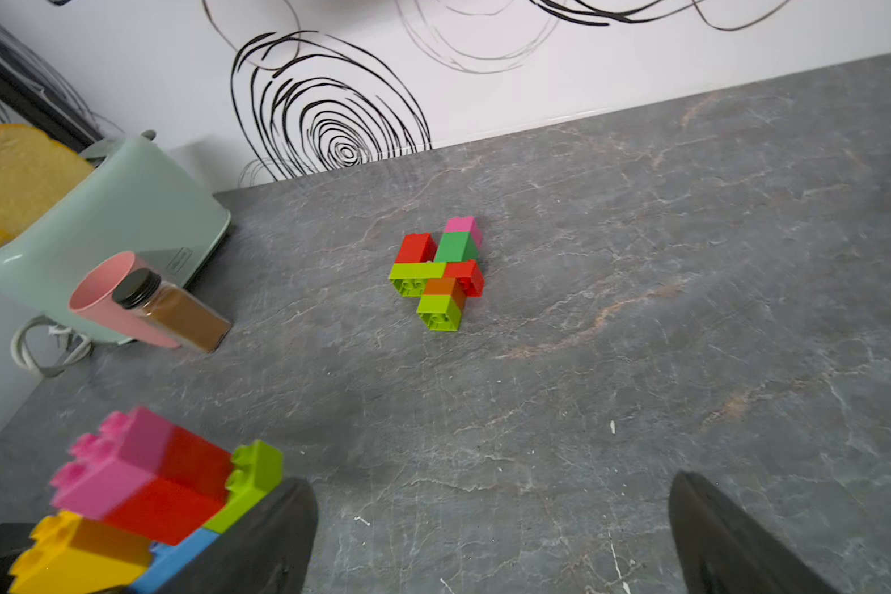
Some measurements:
the pink brick at (119, 456) left-right relation to gripper: Left.
the lego at (81, 558) left-right relation to gripper: Left.
the pink brick at (119, 456) camera depth: 16.7 centimeters.
gripper advance to level with the lego at (81, 558): 4.1 centimeters.
